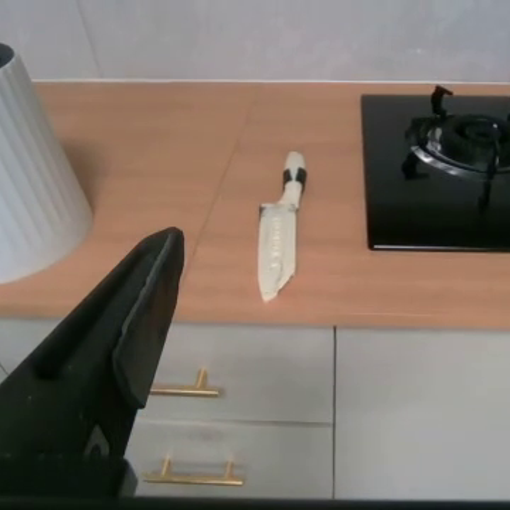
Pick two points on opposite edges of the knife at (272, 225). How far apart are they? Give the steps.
Actual size: about 4.1 cm
Endpoints: (259, 224), (294, 228)
Apparent size = sqrt((294 - 259)^2 + (228 - 224)^2) = 35 px
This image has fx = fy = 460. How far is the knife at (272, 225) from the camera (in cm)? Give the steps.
Depth = focal length * actual size / apparent size = 460 * 4.1 / 35 = 53.9 cm
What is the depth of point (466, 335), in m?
0.44
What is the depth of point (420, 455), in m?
0.68
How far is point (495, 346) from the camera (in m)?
0.45
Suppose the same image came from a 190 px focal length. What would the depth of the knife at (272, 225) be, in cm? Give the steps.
Depth = focal length * actual size / apparent size = 190 * 4.1 / 35 = 22.3 cm
